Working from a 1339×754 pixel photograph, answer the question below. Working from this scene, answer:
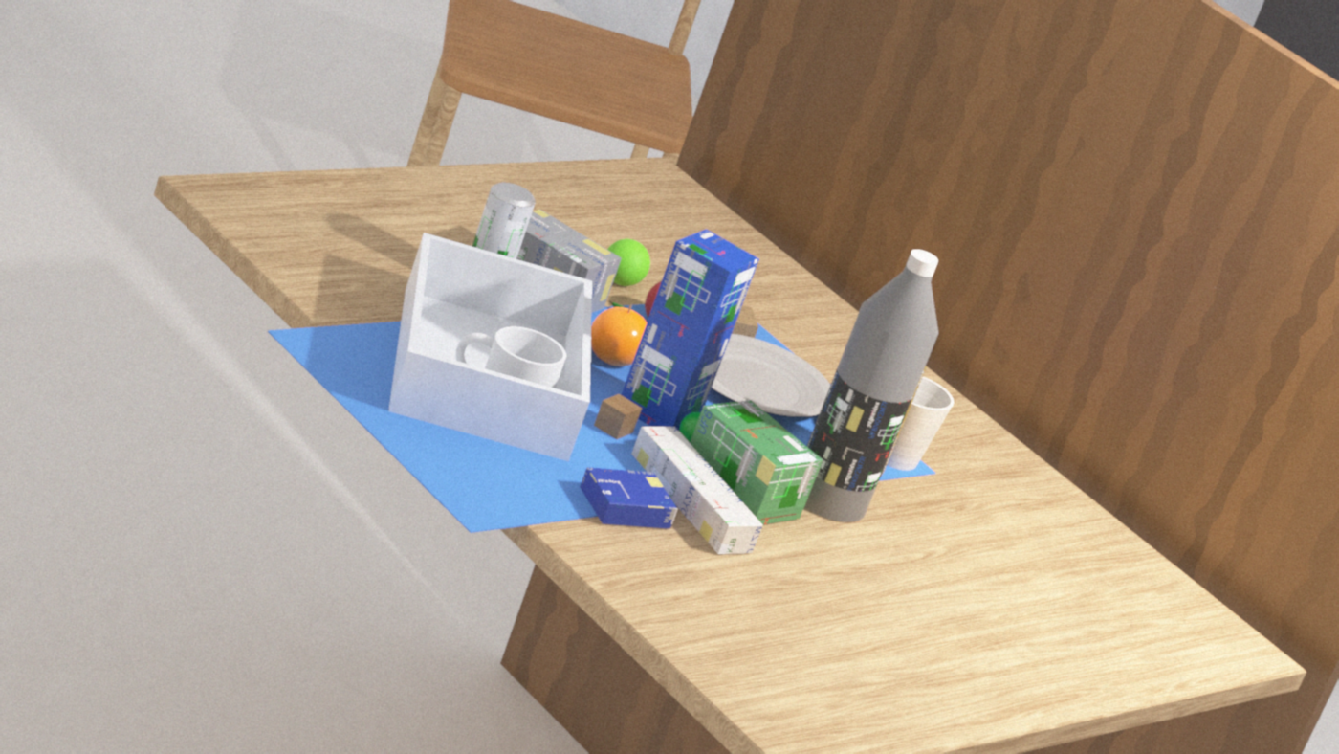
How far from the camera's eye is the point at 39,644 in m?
4.39

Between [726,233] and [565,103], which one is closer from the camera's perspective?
[726,233]

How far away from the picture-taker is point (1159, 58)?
375.1 cm

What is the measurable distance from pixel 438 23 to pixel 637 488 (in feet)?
11.62

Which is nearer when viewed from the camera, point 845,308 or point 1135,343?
point 1135,343

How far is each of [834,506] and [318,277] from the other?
645 mm

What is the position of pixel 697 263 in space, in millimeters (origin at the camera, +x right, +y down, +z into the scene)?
(31, -123, 3541)

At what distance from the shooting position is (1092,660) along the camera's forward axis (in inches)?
136.92

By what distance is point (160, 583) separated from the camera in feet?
15.16

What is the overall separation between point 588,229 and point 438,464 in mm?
718

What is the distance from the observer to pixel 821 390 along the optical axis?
381.2 centimetres

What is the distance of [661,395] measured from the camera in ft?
11.83

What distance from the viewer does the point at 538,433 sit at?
3475mm

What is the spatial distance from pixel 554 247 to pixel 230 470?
1.32 meters

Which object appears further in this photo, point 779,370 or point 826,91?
point 826,91

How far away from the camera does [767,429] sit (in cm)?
353.2

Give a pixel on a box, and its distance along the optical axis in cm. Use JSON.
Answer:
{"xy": [757, 459], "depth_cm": 348.1}

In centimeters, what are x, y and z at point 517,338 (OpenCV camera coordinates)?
(-16.5, -4.2, 355.6)
